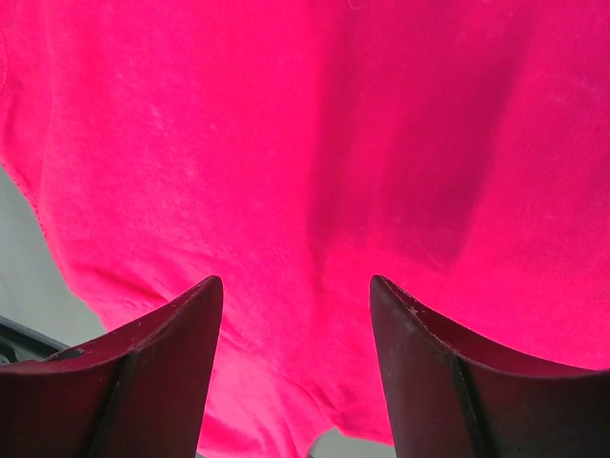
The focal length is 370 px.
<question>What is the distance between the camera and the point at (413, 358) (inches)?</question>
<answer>Its depth is about 3.7 in.</answer>
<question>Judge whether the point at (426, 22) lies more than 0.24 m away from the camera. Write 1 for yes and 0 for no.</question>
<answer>0</answer>
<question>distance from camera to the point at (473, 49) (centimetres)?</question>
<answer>Somewhere near 11.8 cm.</answer>
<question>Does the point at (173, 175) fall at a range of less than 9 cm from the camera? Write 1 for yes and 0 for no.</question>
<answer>0</answer>
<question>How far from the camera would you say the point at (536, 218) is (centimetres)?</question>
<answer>Roughly 13.7 cm.</answer>
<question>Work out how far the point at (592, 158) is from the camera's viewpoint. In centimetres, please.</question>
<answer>12.0 cm, roughly.</answer>
